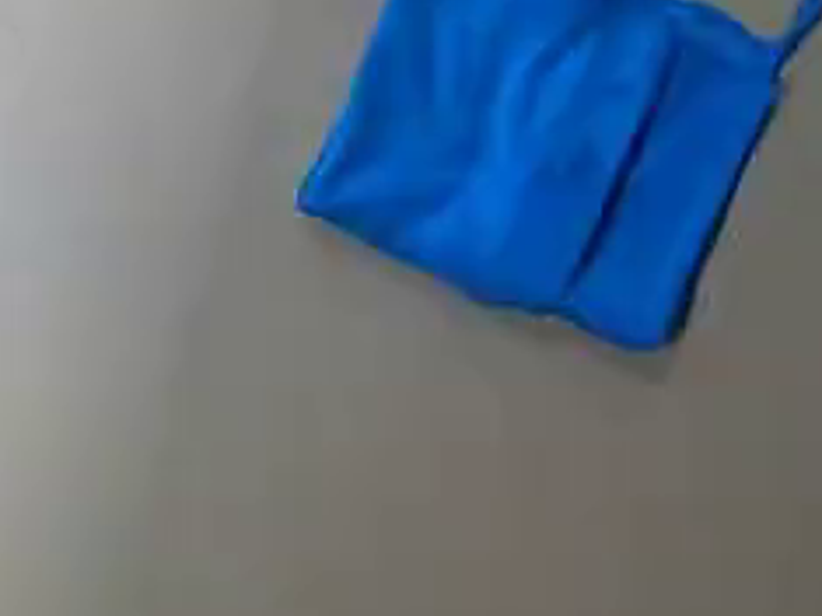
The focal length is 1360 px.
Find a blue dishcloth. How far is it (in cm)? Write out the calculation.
Location: (550, 120)
Edges: (388, 3), (745, 166)
Span in the image = √((745 − 388)² + (166 − 3)²) = 392 px
Actual span ≈ 16.9 cm
Depth = focal length × actual span ÷ span in the image = 1360 × 16.9 ÷ 392 = 58.6 cm
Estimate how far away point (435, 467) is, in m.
0.610
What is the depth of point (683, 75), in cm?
57.9
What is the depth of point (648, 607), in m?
0.616
